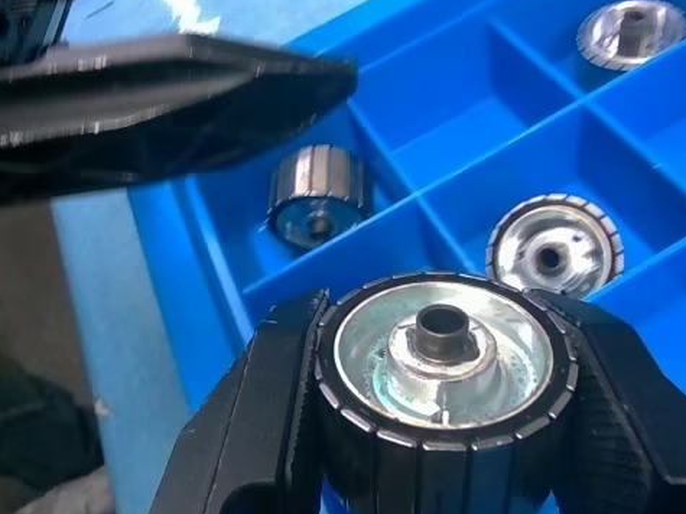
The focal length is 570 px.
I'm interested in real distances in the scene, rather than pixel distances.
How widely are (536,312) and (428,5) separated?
0.13 m

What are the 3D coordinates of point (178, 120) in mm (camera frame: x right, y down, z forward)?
(-28, -23, 96)

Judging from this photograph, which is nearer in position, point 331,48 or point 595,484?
point 595,484

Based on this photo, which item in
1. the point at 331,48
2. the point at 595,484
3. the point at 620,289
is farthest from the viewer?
the point at 331,48

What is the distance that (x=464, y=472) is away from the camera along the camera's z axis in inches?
2.62

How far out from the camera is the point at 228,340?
13.4cm

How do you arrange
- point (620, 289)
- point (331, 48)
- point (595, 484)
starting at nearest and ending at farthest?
point (595, 484) < point (620, 289) < point (331, 48)

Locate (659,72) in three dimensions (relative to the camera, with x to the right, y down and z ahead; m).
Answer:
(0.097, -0.057, 0.169)

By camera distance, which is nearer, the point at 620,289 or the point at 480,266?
the point at 620,289

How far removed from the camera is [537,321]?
81 millimetres

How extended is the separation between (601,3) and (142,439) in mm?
221

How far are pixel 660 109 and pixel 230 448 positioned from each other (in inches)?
7.07

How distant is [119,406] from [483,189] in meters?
0.14

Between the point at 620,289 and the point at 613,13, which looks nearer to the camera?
the point at 620,289

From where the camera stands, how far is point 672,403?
0.07 meters

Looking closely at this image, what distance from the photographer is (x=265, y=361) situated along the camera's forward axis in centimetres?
7.6

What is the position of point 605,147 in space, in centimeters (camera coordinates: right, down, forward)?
(8.0, -3.3, 16.9)

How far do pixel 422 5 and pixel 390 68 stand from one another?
0.87 inches

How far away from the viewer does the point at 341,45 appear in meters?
0.18

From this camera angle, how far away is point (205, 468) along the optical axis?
0.06 m

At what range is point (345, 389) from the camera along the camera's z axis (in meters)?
0.07

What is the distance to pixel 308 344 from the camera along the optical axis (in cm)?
8.0

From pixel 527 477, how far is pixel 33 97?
0.10m
